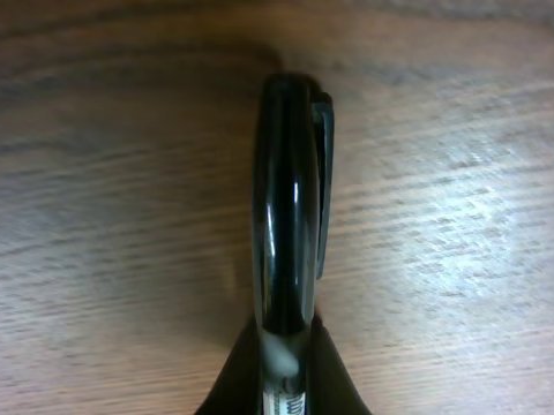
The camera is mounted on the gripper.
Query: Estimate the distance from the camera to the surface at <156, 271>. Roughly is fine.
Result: about 9 centimeters
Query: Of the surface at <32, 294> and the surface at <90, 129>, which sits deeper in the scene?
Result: the surface at <32, 294>
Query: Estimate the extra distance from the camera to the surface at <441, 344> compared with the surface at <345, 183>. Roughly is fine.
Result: about 2 centimeters
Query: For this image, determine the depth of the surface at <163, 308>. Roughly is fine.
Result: about 9 centimeters
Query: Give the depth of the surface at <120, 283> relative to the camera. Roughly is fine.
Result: about 9 centimeters
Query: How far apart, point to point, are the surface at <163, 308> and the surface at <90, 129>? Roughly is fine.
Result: about 5 centimeters
